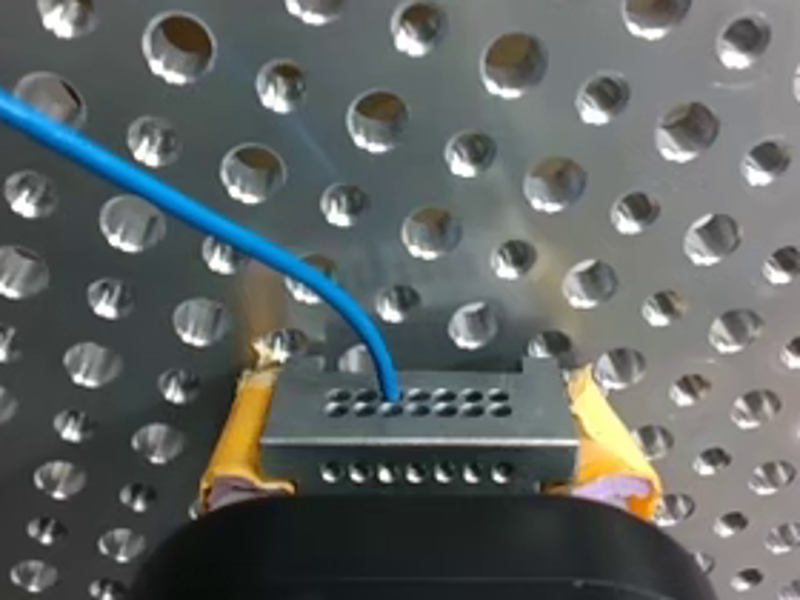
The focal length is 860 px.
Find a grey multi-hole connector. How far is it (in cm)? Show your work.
Pixel: (475, 435)
Endpoints: (267, 427), (572, 427)
Size in the image = 572 - 267 = 305 px
Actual size ≈ 3.9 cm
Distance from the camera = focal length · actual size / size in the image = 860 · 3.9 / 305 = 11.0 cm
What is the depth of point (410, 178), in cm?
12.8
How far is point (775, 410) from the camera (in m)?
0.16
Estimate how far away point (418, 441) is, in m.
0.11
